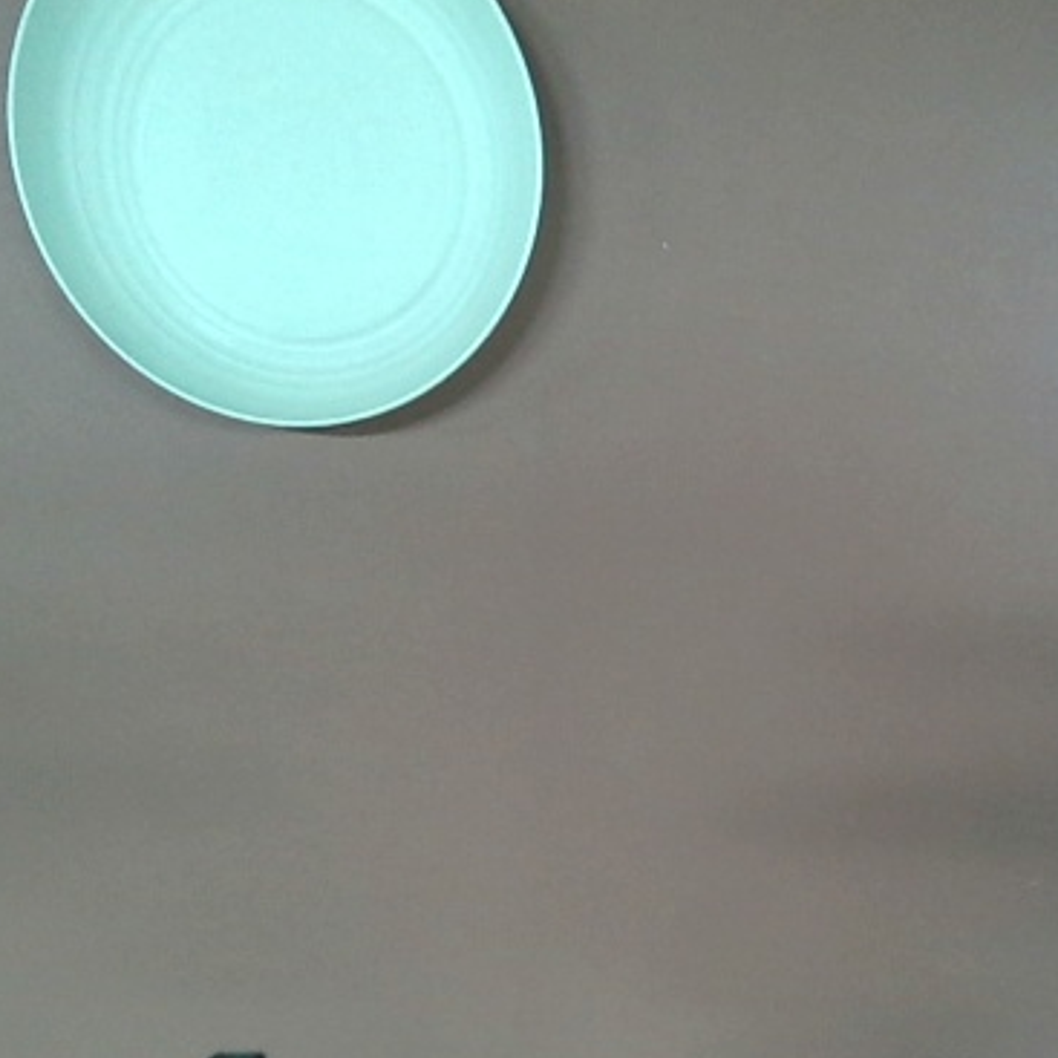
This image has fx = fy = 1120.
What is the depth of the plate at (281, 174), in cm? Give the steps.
Real size ≈ 22.6 cm
Opposite edges: (24, 203), (540, 203)
Size in the image = 540 − 24 = 516 px
Distance from the camera = focal length × real size ÷ size in the image = 1120 × 22.6 ÷ 516 = 49.1 cm
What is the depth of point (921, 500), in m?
0.547
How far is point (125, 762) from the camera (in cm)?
57.6
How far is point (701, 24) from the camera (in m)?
0.489
